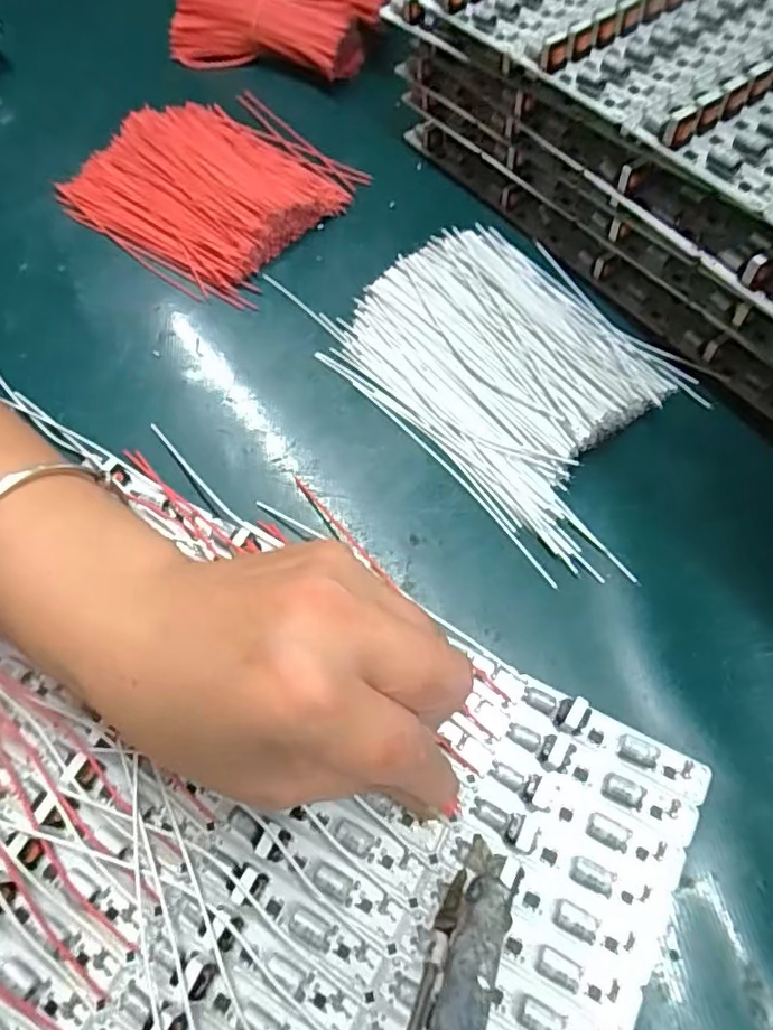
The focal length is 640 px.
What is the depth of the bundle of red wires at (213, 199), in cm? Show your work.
Endpoints: (56, 191), (369, 177)
Physical size ≈ 19.6 cm
Size in the image = √((369 − 56)² + (191 − 177)²) = 313 px
Distance = focal length × physical size ÷ size in the image = 640 × 19.6 ÷ 313 = 40.1 cm
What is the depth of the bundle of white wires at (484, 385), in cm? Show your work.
Endpoints: (269, 277), (573, 573)
Physical size ≈ 21.2 cm
Size in the image = √((573 − 269)² + (573 − 277)²) = 424 px
Distance = focal length × physical size ÷ size in the image = 640 × 21.2 ÷ 424 = 32.0 cm
